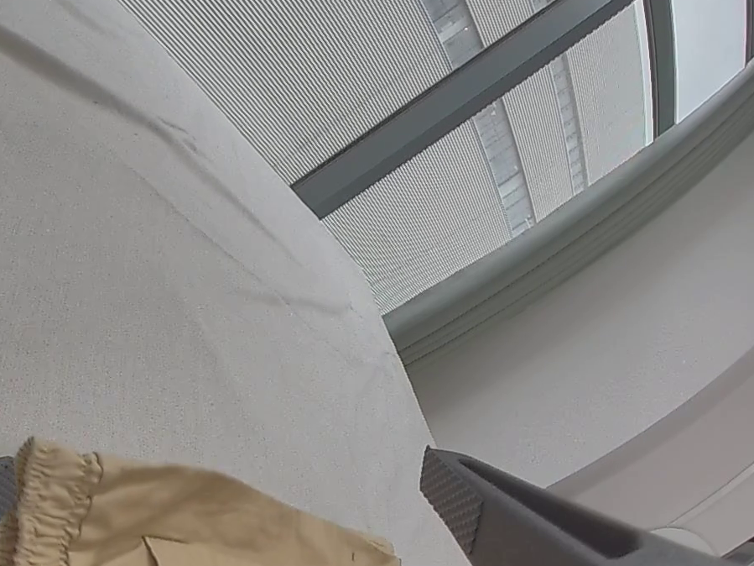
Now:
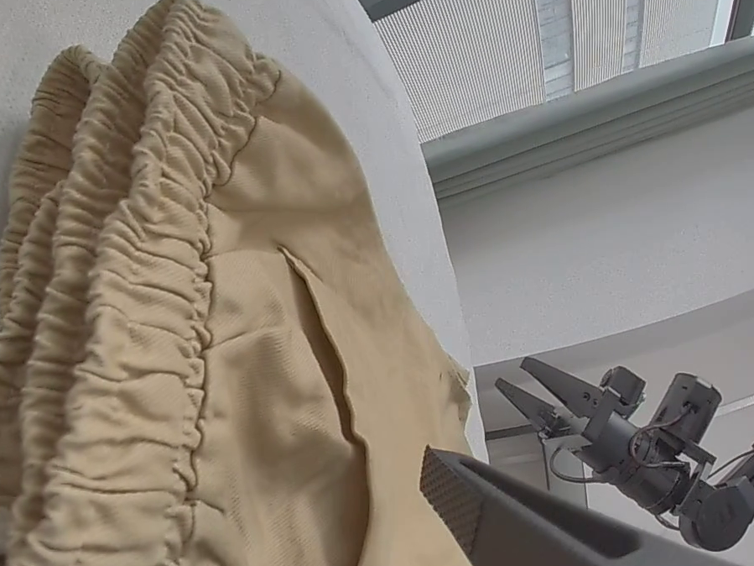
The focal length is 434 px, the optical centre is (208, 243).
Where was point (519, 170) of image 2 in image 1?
[499, 308]
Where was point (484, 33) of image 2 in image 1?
[440, 195]
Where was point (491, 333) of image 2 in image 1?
hidden
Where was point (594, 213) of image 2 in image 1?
[579, 333]
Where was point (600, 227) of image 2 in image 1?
[588, 344]
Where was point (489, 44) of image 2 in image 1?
[447, 204]
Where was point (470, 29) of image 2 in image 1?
[427, 195]
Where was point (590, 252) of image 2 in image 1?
[584, 371]
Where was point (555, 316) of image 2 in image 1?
[562, 442]
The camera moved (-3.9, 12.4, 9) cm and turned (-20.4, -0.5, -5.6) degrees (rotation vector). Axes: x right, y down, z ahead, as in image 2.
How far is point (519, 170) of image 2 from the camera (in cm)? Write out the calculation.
Match in image 1: (499, 308)
Lens distortion: too large to triangulate
Depth by eye ≈ 162.9 cm
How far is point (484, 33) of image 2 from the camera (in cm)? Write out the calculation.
Match in image 1: (440, 195)
Lens distortion: too large to triangulate
Depth by eye ≈ 124.3 cm
